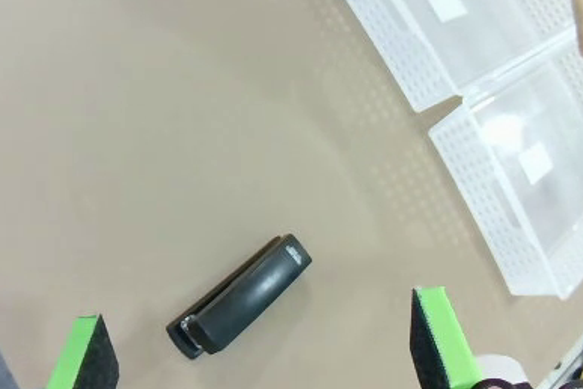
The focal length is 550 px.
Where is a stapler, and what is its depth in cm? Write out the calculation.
Pixel: (243, 296)
Endpoints: (179, 350), (303, 249)
Size in pixels = sqrt((303 - 179)**2 + (350 - 249)**2) = 160 px
True size ~ 12.1 cm
Distance from the camera = focal length * true size / size in pixels = 550 * 12.1 / 160 = 41.6 cm
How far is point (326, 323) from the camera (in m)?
0.439
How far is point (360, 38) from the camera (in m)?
0.536
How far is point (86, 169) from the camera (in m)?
0.425
